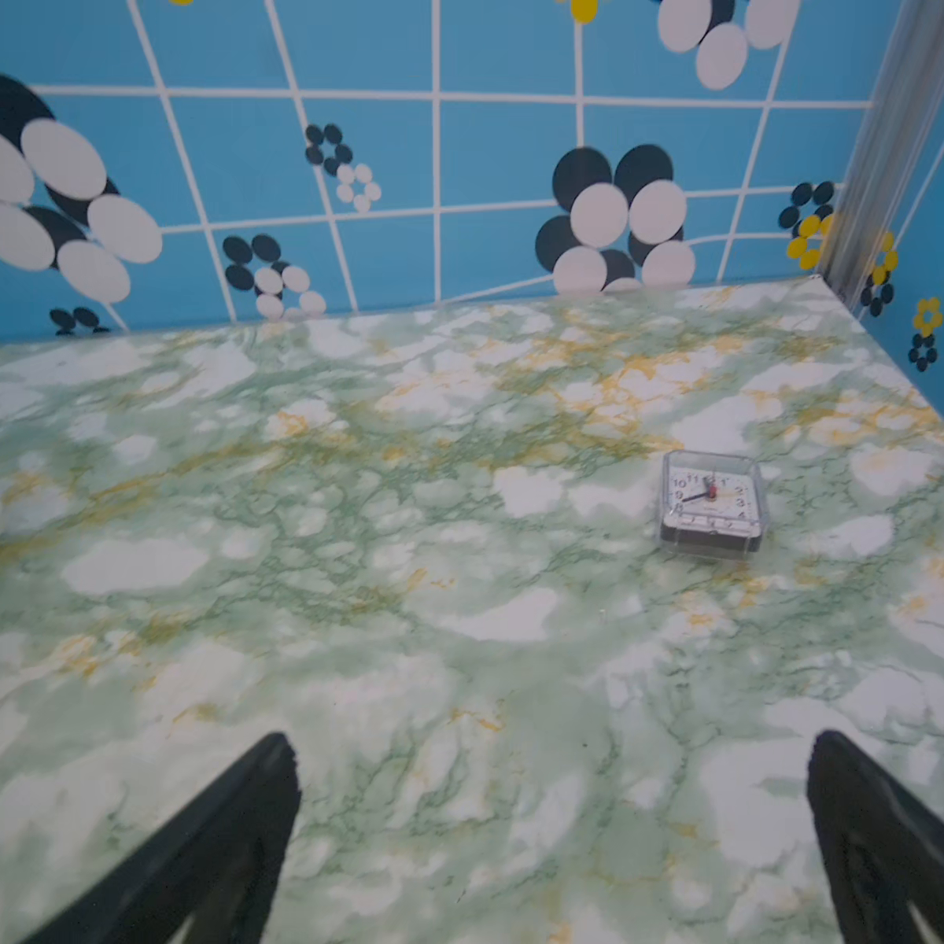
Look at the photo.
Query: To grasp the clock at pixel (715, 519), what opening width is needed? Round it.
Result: 2 inches
